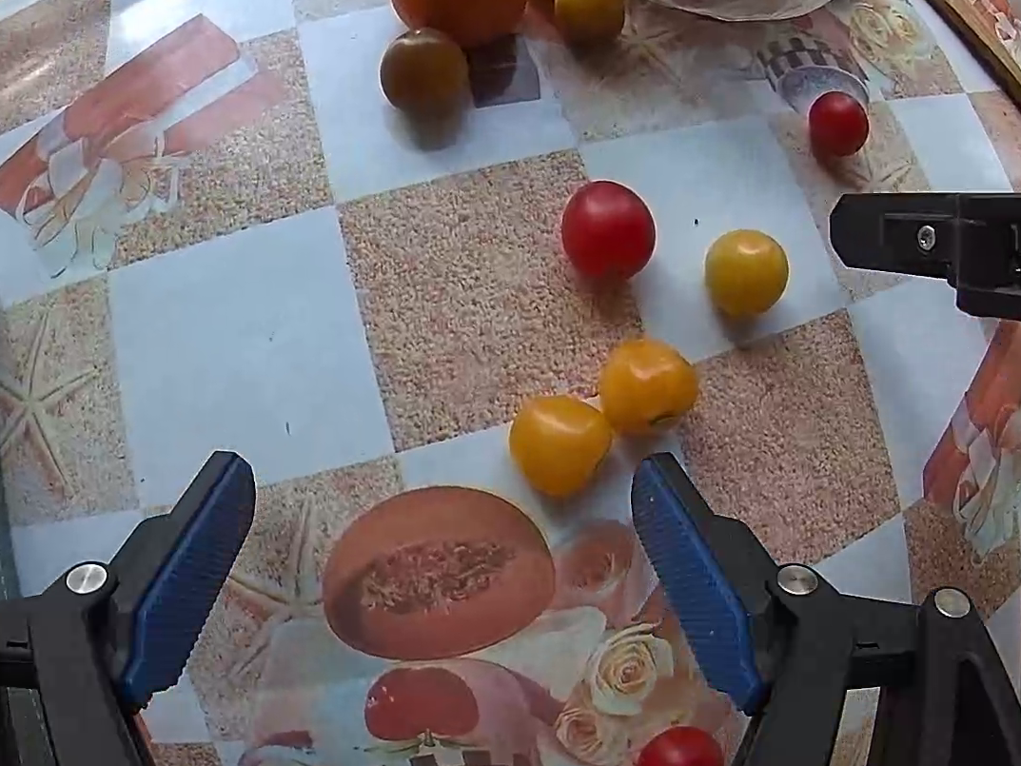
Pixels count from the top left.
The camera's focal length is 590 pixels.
If a cloth is pulled across the picture starting from the left edge, which gets covered first: the red tomato at (x=607, y=225) or the brown fruit at (x=422, y=70)? the brown fruit
Suppose the frame were flipped horizontally; would the red tomato at (x=607, y=225) then be rightward of the brown fruit at (x=422, y=70)? no
Ranking the objects by how close they appear to the image's bottom edge, closest first, does the yellow cherry tomato at (x=559, y=440) rank above the red tomato at (x=607, y=225)? yes
